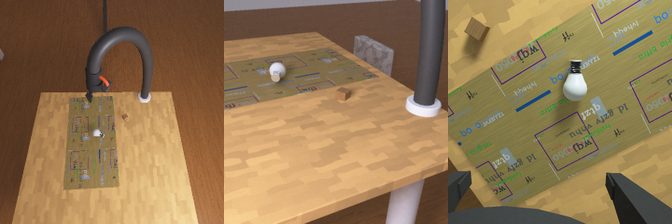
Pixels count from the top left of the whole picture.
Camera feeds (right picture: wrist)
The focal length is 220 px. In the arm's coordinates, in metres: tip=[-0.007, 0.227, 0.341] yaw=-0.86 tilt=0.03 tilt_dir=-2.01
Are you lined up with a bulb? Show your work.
Bulb: pixel (575, 83)
Spot straight below the gripper: (549, 91)
Error right in the picture ≈ 0.050 m
Error up in the picture ≈ 0.023 m
Picture right, in the arm's axes = (cos(yaw), sin(yaw)) = (cos(-0.86), sin(-0.86)) = (0.652, -0.758)
Picture up, in the arm's axes = (-sin(yaw), cos(yaw)) = (0.758, 0.652)
Move = error right · picture right + error up · picture up = 0.050 · (0.652, -0.758) + 0.023 · (0.758, 0.652) = (0.050, -0.023) m
New position = tip + move = (-0.007, 0.227) + (0.050, -0.023) = (0.043, 0.204) m
Distance to move = √(0.050² + (-0.023)²) = 0.055 m
Lined up (within 0.02 m)? 0.055 ≥ 0.02, so no
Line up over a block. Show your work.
Block: pixel (477, 29)
Spot straight below the gripper: (549, 91)
Error right in the picture ≈ -0.134 m
Error up in the picture ≈ 0.120 m
Picture right, in the arm's axes = (cos(yaw), sin(yaw)) = (cos(-0.86), sin(-0.86)) = (0.652, -0.758)
Picture up, in the arm's axes = (-sin(yaw), cos(yaw)) = (0.758, 0.652)
Move = error right · picture right + error up · picture up = -0.134 · (0.652, -0.758) + 0.120 · (0.758, 0.652) = (0.004, 0.180) m
New position = tip + move = (-0.007, 0.227) + (0.004, 0.180) = (-0.003, 0.407) m
Distance to move = √(0.004² + 0.180²) = 0.180 m
Already lined up (within 0.02 m)? 0.180 ≥ 0.02, so no
